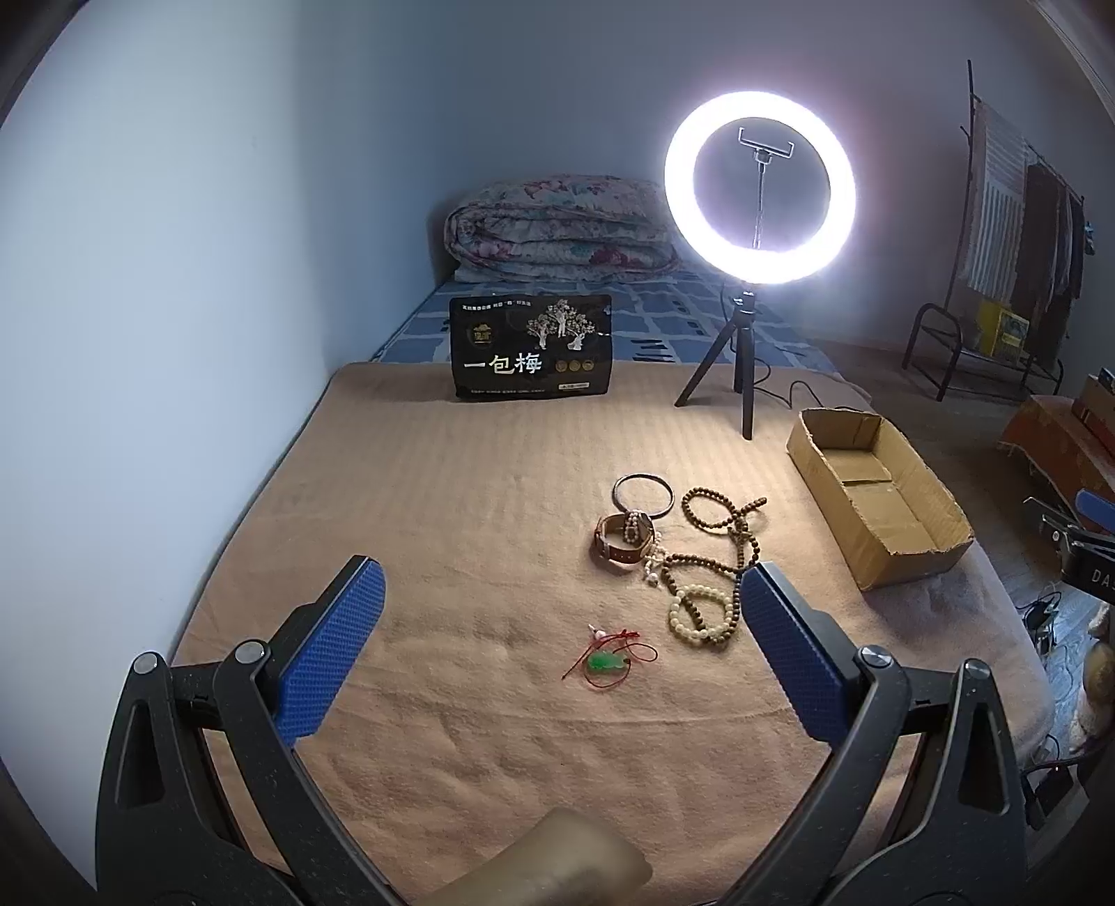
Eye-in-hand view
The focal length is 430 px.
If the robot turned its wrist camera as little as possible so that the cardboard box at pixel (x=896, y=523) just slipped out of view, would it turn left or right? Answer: left
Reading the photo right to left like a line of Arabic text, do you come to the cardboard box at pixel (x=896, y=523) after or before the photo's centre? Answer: before
